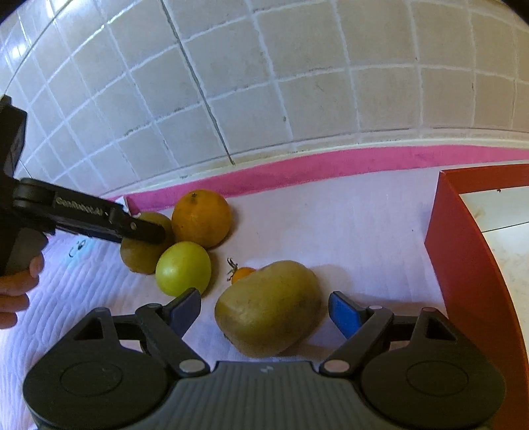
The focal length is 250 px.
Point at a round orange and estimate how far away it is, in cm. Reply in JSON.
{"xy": [201, 218], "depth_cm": 20.7}
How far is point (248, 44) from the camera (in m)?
0.186
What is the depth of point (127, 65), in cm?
20.2
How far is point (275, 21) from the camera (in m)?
0.166
